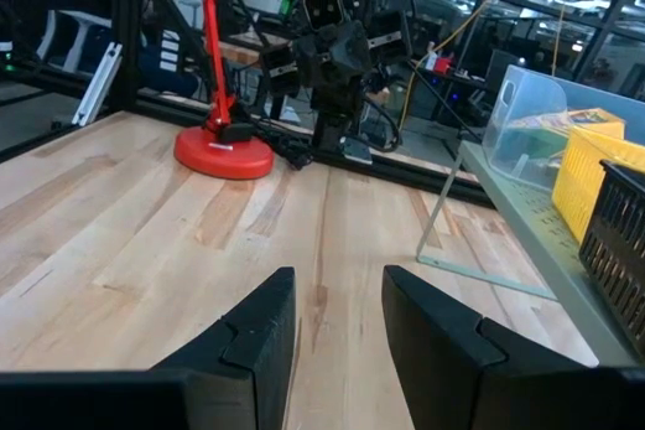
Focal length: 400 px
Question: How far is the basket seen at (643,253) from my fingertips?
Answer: approx. 141 millimetres

